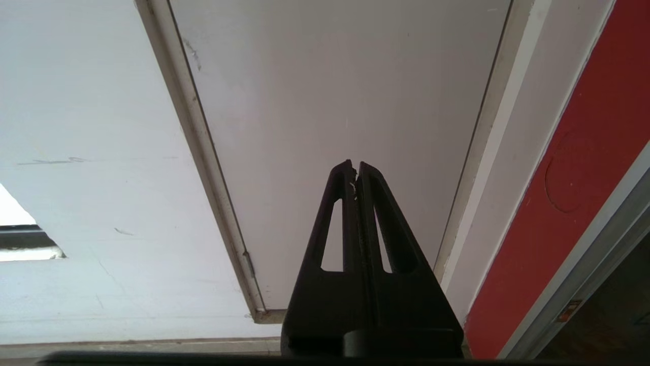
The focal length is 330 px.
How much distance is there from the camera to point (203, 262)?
33.21 inches

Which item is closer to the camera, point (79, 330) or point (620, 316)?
point (620, 316)

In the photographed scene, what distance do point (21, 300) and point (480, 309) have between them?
4.349 ft

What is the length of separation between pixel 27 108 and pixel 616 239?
0.976m

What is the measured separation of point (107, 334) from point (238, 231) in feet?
2.350

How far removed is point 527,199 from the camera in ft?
2.196

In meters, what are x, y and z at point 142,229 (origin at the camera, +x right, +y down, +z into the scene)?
(-0.424, 0.101, 0.760)

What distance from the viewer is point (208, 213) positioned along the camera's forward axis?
0.727m

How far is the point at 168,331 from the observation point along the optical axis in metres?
1.088

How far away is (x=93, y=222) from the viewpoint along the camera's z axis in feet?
2.441

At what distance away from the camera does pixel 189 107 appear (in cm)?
58.9

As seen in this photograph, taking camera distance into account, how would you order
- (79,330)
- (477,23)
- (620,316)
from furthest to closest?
(79,330)
(620,316)
(477,23)

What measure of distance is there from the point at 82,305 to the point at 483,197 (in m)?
1.154

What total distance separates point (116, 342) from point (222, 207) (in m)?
0.812

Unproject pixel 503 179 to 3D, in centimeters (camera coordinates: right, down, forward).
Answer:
(35.6, -1.2, 66.0)

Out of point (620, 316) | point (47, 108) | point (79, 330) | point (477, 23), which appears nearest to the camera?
point (477, 23)

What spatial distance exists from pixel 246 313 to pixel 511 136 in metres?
0.866

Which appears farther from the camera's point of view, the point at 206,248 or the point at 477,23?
the point at 206,248

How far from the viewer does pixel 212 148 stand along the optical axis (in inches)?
25.47

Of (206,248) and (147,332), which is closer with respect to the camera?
(206,248)

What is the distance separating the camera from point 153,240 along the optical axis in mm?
784

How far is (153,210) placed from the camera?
28.25 inches

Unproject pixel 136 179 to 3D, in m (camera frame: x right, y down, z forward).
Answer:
(-0.380, -0.013, 0.661)
